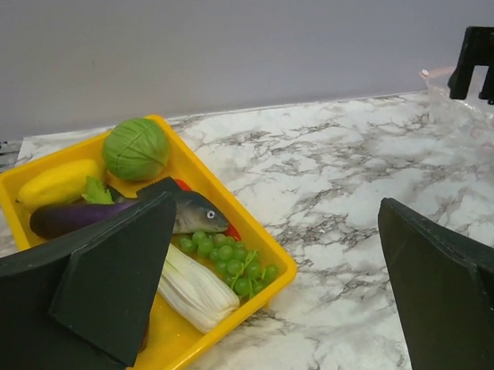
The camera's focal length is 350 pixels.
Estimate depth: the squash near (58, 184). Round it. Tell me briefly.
48 centimeters, roughly.

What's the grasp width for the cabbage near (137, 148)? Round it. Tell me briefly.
Just about 9 centimeters.

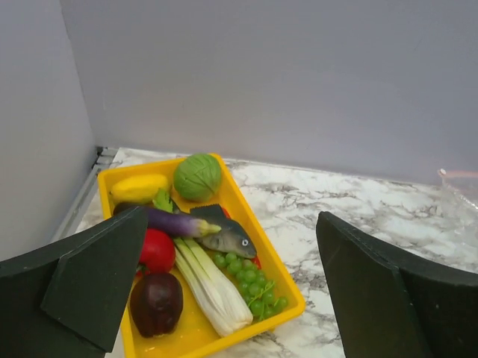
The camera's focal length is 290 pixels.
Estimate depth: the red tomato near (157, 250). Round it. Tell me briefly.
44 centimeters, roughly.

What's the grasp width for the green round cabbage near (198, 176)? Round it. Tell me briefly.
Just about 9 centimeters.

